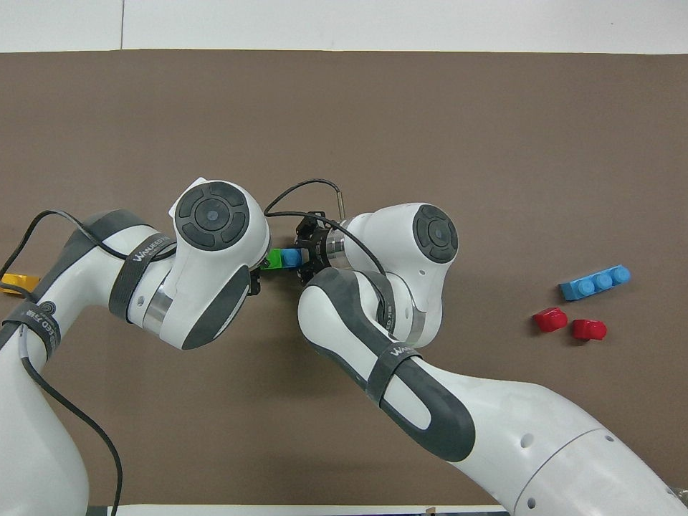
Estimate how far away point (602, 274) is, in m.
0.806
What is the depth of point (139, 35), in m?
0.907
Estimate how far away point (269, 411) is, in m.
0.829
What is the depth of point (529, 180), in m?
0.876
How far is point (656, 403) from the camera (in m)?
0.829
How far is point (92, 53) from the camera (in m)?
0.902
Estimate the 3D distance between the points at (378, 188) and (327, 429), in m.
0.427
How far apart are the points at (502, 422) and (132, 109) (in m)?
0.800
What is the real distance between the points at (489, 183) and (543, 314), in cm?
24.5
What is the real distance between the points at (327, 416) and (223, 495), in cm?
21.2
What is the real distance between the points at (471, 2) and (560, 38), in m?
0.175
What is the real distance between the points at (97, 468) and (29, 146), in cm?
57.4
